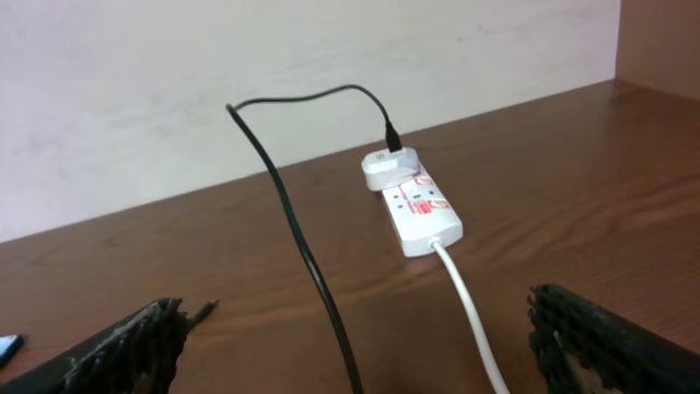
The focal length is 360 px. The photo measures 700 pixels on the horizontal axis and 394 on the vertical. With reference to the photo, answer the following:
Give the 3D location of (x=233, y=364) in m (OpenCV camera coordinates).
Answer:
(-0.094, 0.141, 0.294)

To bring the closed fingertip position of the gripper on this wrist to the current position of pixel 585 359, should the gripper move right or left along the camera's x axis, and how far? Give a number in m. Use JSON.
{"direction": "right", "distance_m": 0.051}

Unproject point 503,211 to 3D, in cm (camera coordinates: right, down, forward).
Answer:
(16.9, 1.8, 38.3)

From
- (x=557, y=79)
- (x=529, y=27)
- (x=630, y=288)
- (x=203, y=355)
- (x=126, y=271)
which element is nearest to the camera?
(x=630, y=288)

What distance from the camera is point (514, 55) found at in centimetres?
58.9

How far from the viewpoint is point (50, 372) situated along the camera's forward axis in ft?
0.203

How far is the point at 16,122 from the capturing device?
535 millimetres

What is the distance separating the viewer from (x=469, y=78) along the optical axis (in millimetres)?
598

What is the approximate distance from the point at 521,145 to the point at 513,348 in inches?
13.04

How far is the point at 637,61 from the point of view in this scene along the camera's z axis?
570 mm

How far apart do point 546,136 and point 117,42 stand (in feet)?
2.053

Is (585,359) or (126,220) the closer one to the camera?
(585,359)

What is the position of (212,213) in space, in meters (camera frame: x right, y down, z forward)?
(-0.202, 0.028, 0.534)

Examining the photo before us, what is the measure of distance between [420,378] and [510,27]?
552mm

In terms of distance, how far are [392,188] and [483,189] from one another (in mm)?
110

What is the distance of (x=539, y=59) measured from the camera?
23.56 inches

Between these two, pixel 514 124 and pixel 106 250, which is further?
pixel 514 124

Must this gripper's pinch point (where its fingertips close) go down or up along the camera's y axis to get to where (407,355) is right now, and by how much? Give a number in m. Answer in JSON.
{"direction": "down", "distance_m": 0.084}

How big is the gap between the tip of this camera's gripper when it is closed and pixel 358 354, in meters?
0.201

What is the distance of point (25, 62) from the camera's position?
50.0 centimetres

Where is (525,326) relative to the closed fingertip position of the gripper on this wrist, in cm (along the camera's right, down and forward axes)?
(13.2, 6.2, 16.5)

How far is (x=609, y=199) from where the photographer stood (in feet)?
1.176

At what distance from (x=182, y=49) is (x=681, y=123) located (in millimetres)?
685

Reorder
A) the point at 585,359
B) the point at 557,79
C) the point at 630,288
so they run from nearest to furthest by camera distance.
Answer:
the point at 585,359 → the point at 630,288 → the point at 557,79

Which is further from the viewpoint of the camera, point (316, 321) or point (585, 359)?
point (316, 321)

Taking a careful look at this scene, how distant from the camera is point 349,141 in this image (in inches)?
24.52

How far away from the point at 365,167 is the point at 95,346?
1.240 ft
